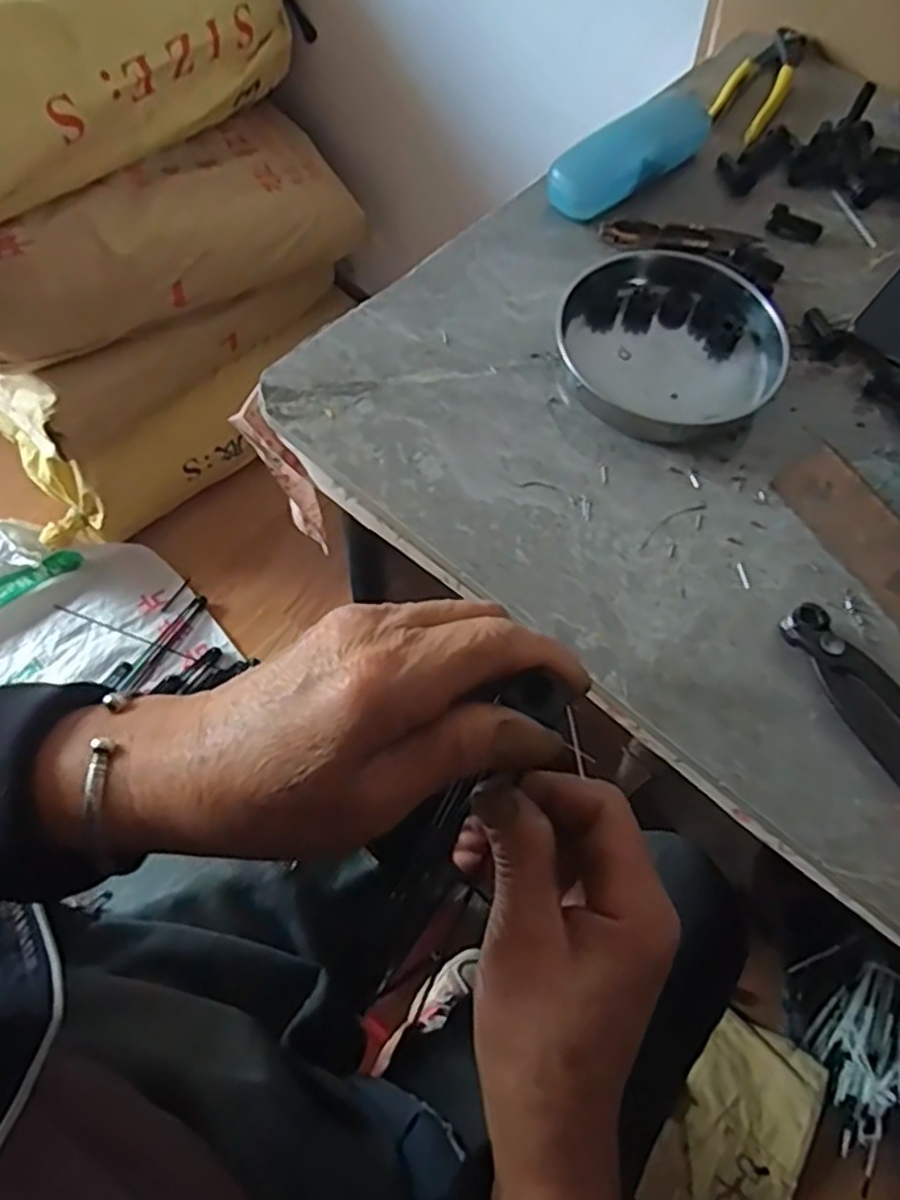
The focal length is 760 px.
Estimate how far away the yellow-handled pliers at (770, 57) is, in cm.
62.6
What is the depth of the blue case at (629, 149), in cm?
55.7
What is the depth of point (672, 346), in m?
0.461
